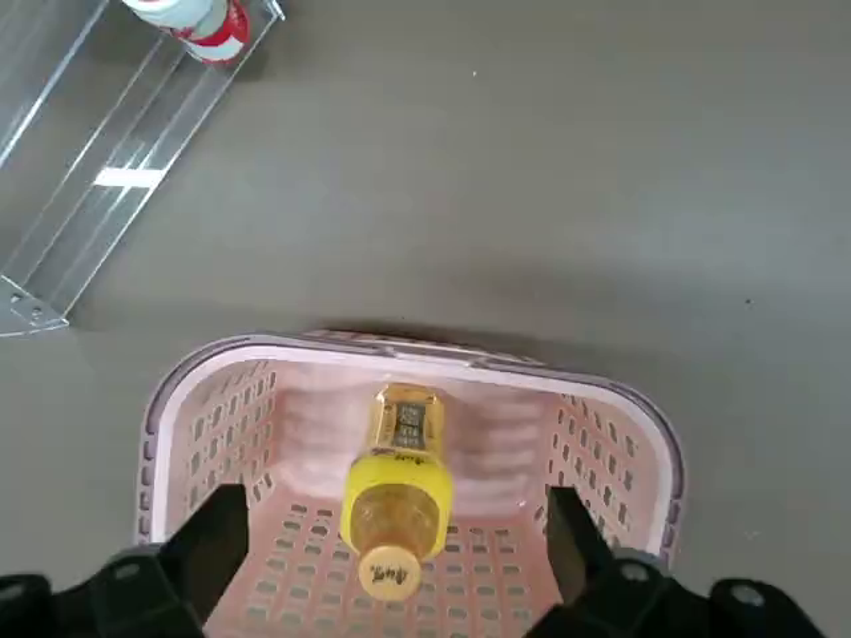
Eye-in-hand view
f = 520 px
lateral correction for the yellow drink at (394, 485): left
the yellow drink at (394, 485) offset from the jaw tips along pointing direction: 113 millimeters
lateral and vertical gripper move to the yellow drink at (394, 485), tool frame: left by 12 millimeters and down by 49 millimeters
